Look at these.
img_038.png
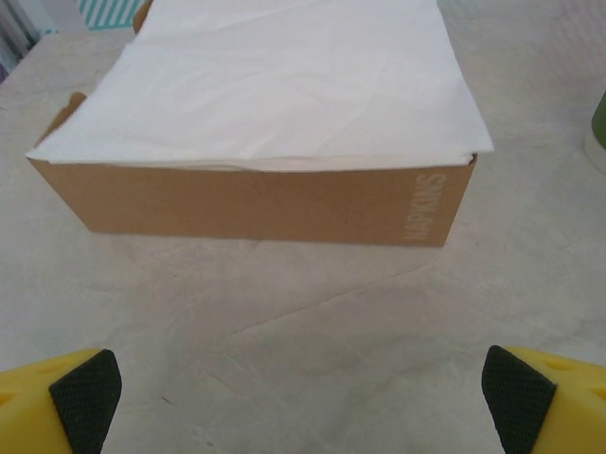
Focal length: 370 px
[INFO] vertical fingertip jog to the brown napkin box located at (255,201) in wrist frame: 0.6 cm up
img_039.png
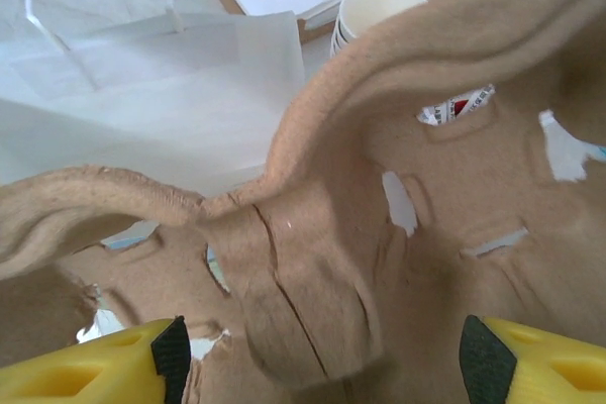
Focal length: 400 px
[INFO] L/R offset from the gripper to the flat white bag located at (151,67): 10.6 cm to the left
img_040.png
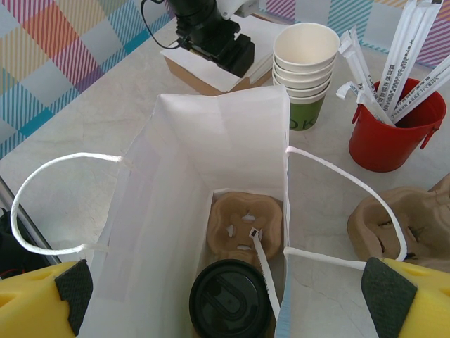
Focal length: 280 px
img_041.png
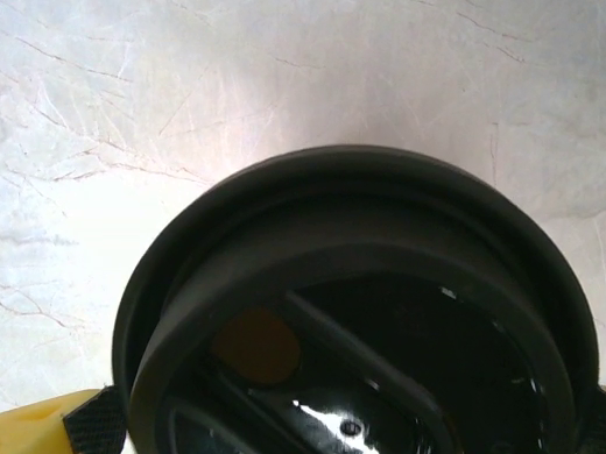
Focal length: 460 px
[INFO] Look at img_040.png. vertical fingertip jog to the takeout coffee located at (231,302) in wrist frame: 17.4 cm down
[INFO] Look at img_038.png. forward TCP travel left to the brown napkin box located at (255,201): 9.8 cm
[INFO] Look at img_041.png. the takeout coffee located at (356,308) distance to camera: 6.4 cm
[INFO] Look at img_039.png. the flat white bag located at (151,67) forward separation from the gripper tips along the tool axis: 18.5 cm
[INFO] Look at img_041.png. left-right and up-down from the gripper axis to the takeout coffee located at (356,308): 0.1 cm to the right and 3.5 cm up
